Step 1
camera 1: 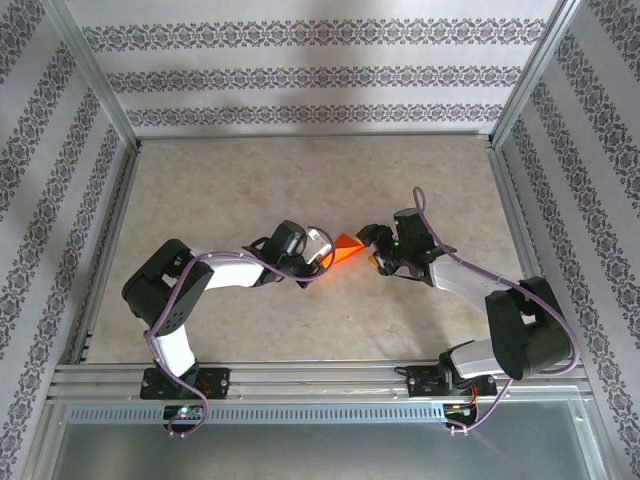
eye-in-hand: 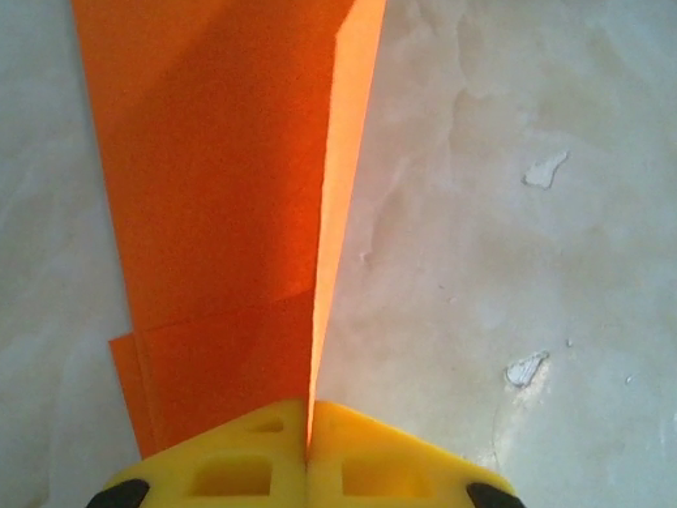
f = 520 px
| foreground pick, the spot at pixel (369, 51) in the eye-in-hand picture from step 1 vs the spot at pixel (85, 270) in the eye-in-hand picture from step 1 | the spot at pixel (85, 270) in the eye-in-hand picture from step 1 |
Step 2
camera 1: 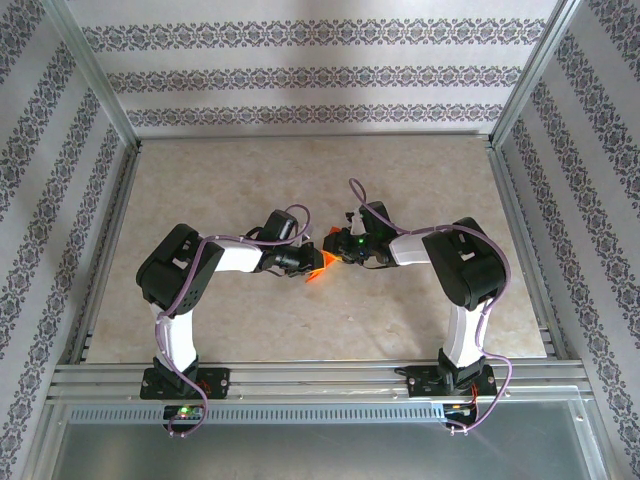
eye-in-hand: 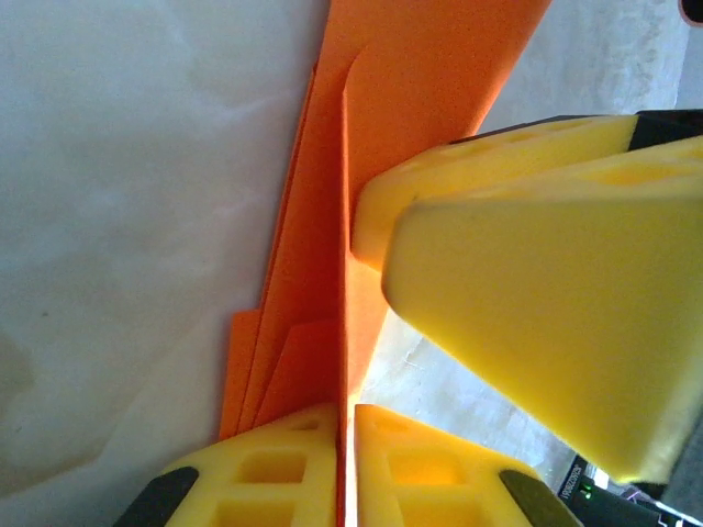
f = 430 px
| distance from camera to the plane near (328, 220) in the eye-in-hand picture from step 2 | 84 millimetres |
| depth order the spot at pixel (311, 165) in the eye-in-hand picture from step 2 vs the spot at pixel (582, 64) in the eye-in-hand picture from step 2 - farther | the spot at pixel (582, 64) in the eye-in-hand picture from step 2 |
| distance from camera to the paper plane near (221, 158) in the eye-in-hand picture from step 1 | 116 millimetres |
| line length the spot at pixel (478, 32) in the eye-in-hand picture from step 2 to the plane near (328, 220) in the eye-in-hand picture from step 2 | 63 millimetres |
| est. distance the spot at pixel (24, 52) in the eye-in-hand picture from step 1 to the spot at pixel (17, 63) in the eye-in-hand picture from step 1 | 3 millimetres |
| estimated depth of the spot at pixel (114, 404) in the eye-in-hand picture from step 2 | 61 millimetres |
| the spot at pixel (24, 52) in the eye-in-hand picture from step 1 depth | 114 millimetres |
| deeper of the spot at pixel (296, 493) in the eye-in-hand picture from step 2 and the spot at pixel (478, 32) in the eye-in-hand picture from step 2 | the spot at pixel (478, 32) in the eye-in-hand picture from step 2 |
